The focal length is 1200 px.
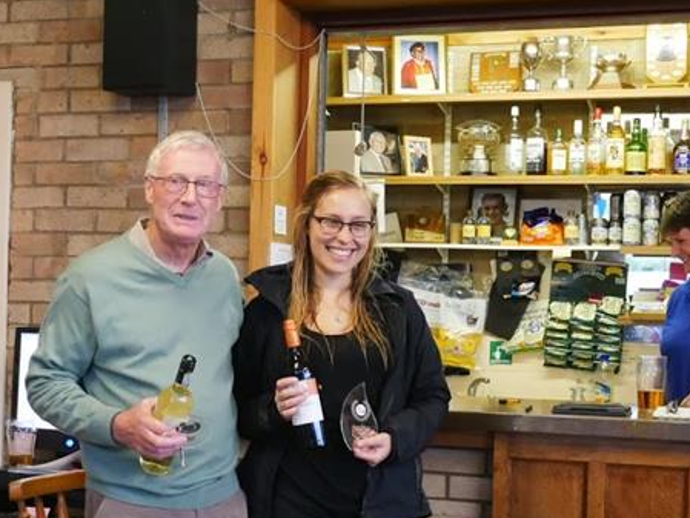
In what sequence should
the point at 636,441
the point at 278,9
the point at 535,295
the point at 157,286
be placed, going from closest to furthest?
the point at 157,286 → the point at 636,441 → the point at 278,9 → the point at 535,295

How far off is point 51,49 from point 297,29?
86cm

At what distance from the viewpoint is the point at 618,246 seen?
221 inches

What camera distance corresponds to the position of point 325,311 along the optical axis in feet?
8.95

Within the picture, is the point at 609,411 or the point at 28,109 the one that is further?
the point at 28,109

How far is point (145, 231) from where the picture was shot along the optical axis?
8.46ft

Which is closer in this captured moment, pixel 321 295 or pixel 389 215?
pixel 321 295

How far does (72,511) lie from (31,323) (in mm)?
830

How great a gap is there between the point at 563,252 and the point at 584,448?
8.16 feet

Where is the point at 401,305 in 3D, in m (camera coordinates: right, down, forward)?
(0.13, 0.11, 2.78)

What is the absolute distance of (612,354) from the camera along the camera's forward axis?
5723mm

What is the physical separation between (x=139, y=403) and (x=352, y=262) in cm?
63

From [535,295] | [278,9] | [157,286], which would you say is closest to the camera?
[157,286]

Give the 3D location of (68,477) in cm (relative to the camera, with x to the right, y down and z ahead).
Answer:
(-70, 55, 299)

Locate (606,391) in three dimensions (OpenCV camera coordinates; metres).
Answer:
(1.25, 0.64, 5.75)

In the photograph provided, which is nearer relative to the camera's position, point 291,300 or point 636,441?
point 291,300

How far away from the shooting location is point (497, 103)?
585 cm

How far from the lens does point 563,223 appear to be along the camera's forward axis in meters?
5.79

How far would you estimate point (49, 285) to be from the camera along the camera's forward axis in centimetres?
412

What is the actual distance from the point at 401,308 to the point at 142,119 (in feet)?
5.31

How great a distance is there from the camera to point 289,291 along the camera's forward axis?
2.72m

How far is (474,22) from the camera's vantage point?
13.2ft

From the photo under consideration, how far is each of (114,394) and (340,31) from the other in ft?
6.78
